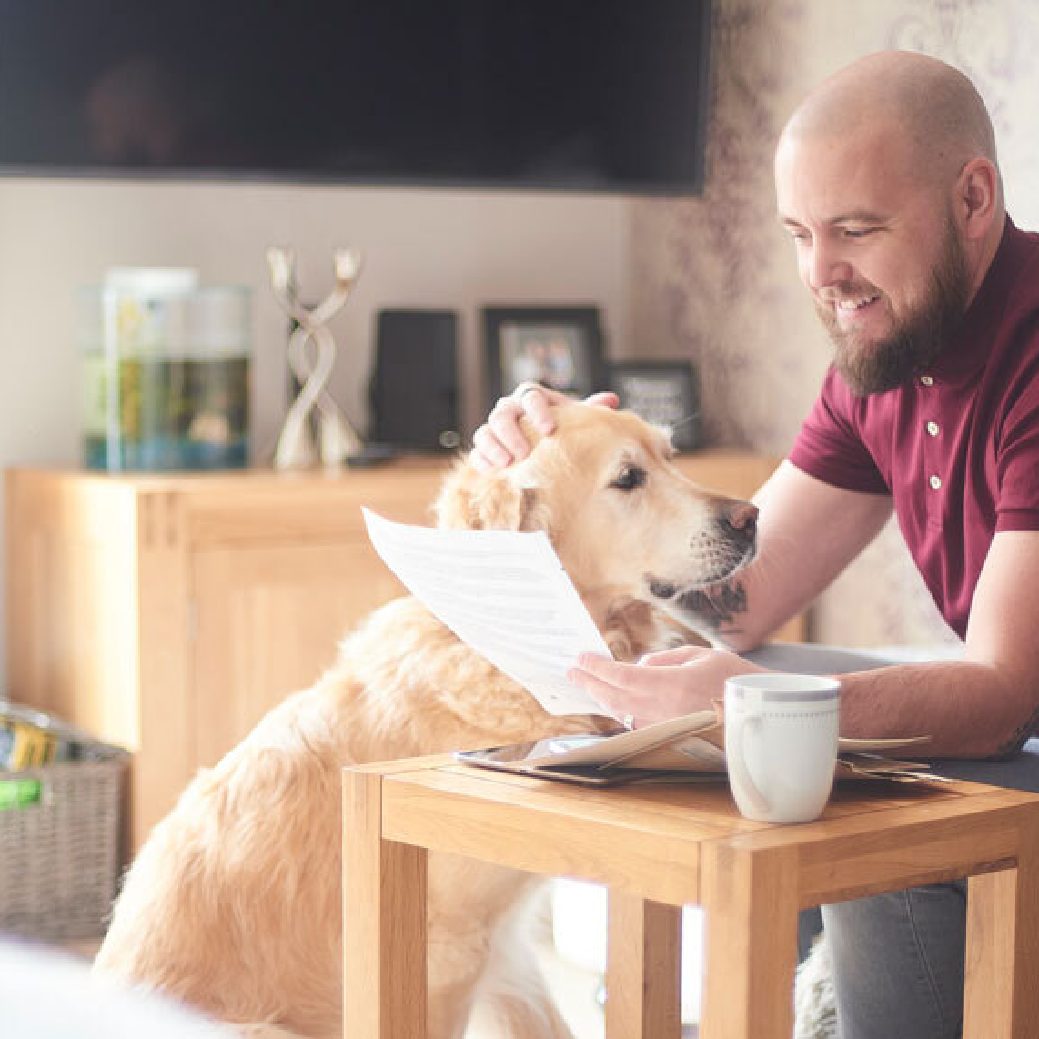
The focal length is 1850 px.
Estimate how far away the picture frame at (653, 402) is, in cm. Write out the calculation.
Endpoints: (609, 389), (699, 389)
Real size ~ 18.6 cm
Apparent size = 699 - 609 = 90 px
Distance from the camera = focal length * real size / apparent size = 1850 * 18.6 / 90 = 382.3 cm
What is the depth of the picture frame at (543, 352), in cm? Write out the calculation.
Endpoints: (483, 352), (606, 352)
Real size ~ 25.6 cm
Apparent size = 606 - 483 = 123 px
Distance from the camera = focal length * real size / apparent size = 1850 * 25.6 / 123 = 385.0 cm
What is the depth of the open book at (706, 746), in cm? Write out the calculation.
Endpoints: (456, 755), (920, 740)
Real size ~ 33.2 cm
Apparent size = sqrt((920 - 456)**2 + (755 - 740)**2) = 464 px
Distance from the camera = focal length * real size / apparent size = 1850 * 33.2 / 464 = 132.4 cm
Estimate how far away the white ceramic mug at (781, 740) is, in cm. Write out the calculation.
Endpoints: (783, 673), (783, 825)
Real size ~ 9.9 cm
Apparent size = 825 - 673 = 152 px
Distance from the camera = focal length * real size / apparent size = 1850 * 9.9 / 152 = 120.5 cm
